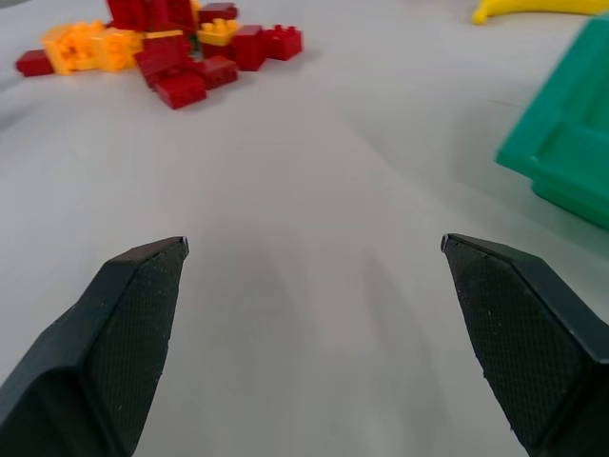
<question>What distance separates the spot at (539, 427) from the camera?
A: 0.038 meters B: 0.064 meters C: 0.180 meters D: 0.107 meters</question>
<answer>B</answer>
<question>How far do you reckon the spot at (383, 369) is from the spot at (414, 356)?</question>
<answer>0.012 meters</answer>
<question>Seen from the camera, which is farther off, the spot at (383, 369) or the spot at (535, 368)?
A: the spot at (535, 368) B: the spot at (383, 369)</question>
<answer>B</answer>
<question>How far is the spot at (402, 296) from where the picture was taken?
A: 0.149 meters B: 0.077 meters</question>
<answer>A</answer>
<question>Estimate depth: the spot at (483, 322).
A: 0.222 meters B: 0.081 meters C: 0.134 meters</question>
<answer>B</answer>
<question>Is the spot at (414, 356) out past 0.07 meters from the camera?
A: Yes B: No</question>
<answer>A</answer>
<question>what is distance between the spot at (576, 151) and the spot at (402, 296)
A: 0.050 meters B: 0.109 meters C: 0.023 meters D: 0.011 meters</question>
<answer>B</answer>
